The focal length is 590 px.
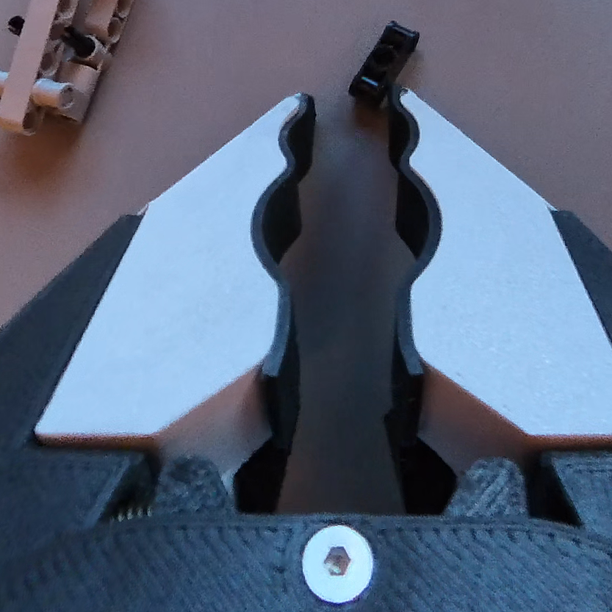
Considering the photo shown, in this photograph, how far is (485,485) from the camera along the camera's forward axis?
6.4 cm

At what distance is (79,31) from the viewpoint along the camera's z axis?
0.492 ft

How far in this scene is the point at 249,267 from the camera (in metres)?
0.087

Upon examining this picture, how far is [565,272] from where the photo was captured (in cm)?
8.2

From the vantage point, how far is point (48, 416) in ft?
0.243

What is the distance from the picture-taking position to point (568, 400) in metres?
0.070

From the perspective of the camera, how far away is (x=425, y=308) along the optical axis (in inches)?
3.14
